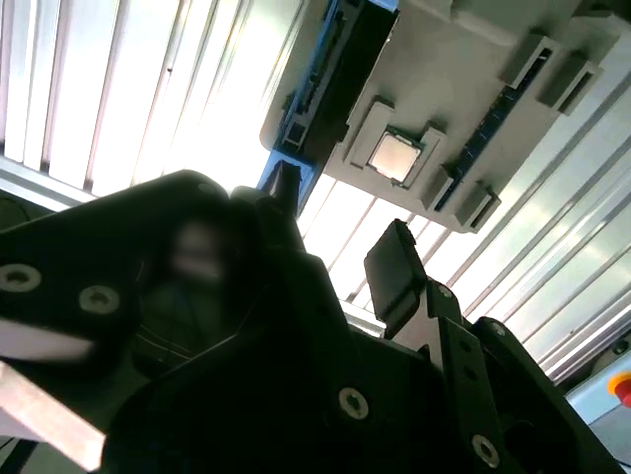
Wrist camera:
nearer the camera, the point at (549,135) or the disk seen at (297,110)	The disk seen at (297,110).
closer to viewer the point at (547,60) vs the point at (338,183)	The point at (547,60).
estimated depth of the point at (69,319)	5.8 centimetres.
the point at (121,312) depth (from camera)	6.3 centimetres.
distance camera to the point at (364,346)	8.7 centimetres.
